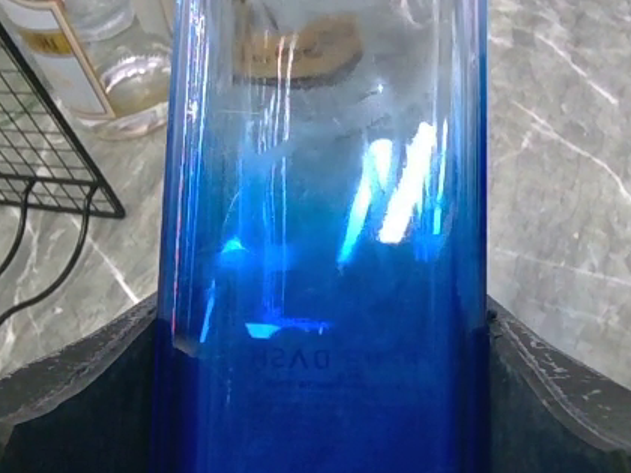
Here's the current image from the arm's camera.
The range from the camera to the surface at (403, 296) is 11.3 centimeters.
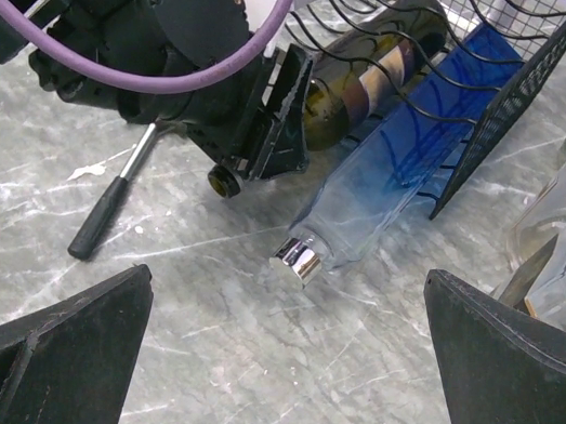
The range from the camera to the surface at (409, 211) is 42.9 centimeters.
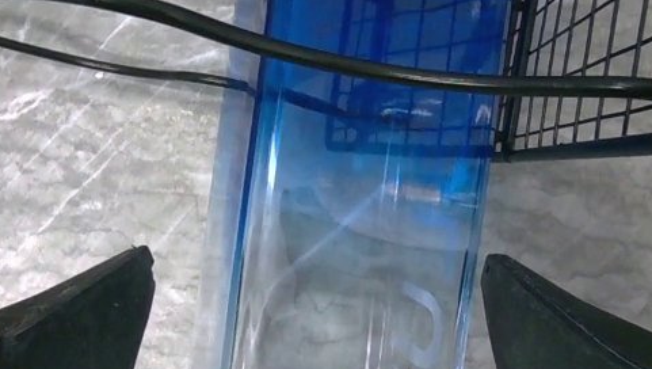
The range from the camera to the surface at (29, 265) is 21.1 centimeters.
